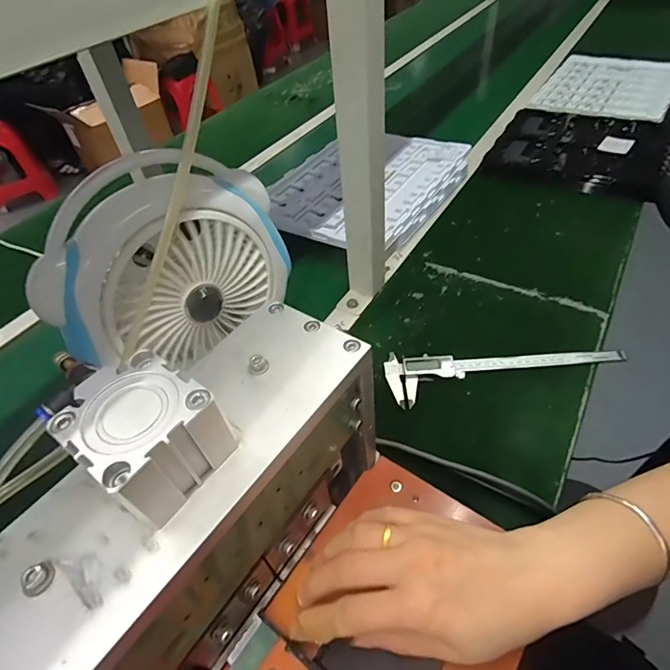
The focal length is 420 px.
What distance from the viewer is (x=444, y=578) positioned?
0.236 metres

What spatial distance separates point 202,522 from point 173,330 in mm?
283

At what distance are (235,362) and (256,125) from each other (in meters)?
1.130

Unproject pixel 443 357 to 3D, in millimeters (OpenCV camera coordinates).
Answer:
(134, 28, 523)

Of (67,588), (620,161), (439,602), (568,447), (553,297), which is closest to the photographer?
(67,588)

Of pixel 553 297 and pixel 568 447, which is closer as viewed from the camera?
pixel 568 447

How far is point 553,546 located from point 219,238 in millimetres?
380

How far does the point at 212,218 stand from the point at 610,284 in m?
0.543

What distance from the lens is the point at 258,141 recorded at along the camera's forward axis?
120.4cm

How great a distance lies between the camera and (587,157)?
801 millimetres

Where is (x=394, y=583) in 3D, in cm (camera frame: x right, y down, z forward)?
(3.3, 14.0, 23.9)

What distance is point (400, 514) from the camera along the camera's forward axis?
280 millimetres

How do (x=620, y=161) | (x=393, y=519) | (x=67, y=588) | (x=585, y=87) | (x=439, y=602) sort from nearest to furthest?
1. (x=67, y=588)
2. (x=439, y=602)
3. (x=393, y=519)
4. (x=620, y=161)
5. (x=585, y=87)

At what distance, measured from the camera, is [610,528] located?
26.4 centimetres

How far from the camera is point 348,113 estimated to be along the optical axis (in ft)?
1.456

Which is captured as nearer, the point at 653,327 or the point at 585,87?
the point at 653,327

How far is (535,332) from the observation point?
0.566 meters

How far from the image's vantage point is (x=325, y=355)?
242 millimetres

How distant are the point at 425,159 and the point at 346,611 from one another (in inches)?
30.98

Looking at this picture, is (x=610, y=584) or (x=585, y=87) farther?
(x=585, y=87)

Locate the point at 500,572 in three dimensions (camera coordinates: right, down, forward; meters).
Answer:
(0.096, 0.138, 0.246)

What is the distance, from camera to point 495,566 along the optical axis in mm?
248

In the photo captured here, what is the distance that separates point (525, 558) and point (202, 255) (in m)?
0.369
